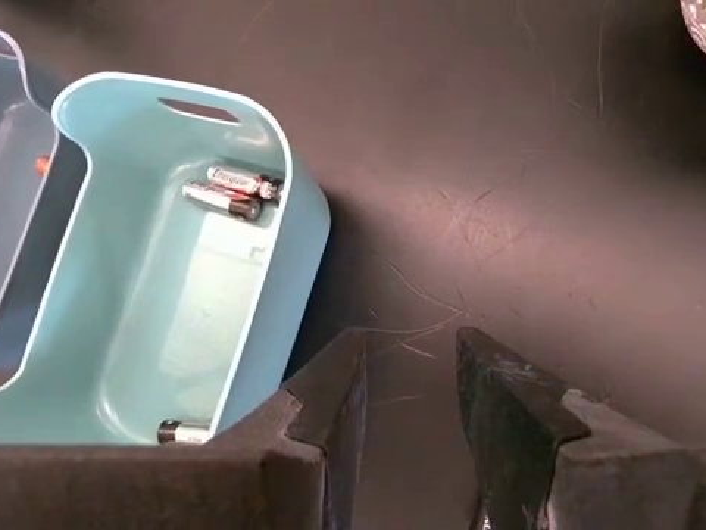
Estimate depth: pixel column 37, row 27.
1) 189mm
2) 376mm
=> 2)
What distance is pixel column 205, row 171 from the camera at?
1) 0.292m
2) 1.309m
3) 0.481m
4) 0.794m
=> 1)
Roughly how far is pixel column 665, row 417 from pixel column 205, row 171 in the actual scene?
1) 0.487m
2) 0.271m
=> 2)
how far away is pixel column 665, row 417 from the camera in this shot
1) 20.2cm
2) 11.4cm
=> 1)
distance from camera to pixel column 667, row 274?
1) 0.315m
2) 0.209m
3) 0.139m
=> 2)
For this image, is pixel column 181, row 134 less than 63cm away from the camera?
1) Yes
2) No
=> 1)
